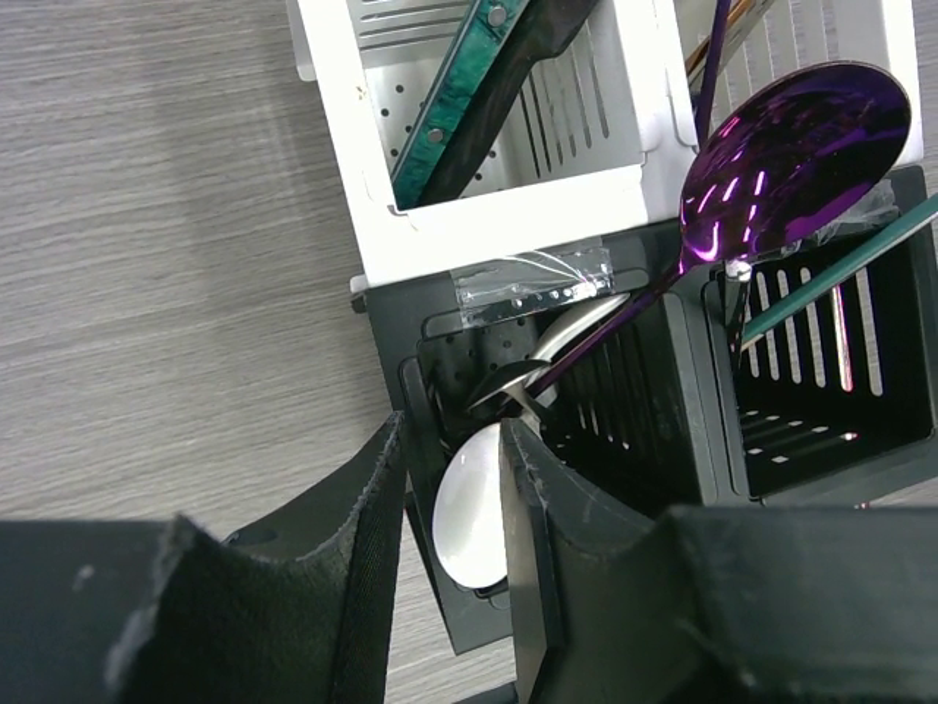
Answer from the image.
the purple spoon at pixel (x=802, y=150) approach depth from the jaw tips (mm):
38
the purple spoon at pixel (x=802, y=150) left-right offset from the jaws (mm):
80 right
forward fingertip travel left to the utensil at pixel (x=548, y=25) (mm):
105
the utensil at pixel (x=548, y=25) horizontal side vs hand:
right
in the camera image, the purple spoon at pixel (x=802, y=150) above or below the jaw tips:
above
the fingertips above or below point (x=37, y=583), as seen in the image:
above
